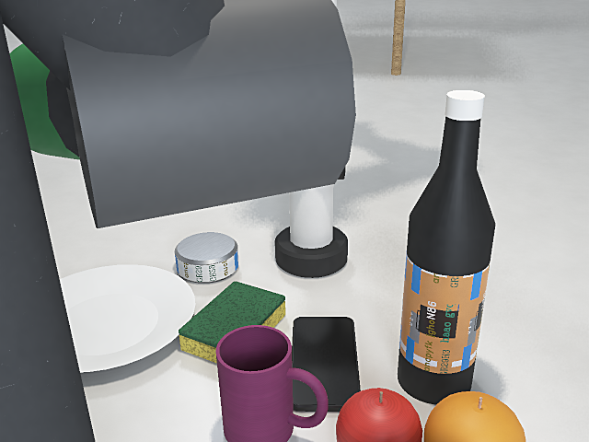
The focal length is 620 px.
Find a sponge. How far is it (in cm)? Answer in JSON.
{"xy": [230, 317], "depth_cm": 69.8}
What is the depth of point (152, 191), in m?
0.238
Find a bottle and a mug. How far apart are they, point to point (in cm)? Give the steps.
Bottle: pixel (447, 263), depth ≈ 53.7 cm
Mug: pixel (261, 391), depth ≈ 52.7 cm
Offset in the image plane ≈ 19.4 cm
Depth offset = 53.7 - 52.7 = 1.0 cm
Total distance = √(offset in the image plane² + depth offset²) = √(19.4² + 1.0²) = 19.4 cm
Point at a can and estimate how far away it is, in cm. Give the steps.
Position in the image: (206, 257)
Edge pixels: (176, 259), (237, 255)
Apparent size = √((237 - 176)² + (259 - 255)²) = 61 px
Physical size ≈ 8.0 cm
Depth = focal length × physical size / apparent size = 620 × 8.0 / 61 = 81.3 cm
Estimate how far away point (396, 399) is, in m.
0.526
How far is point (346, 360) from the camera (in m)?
0.659
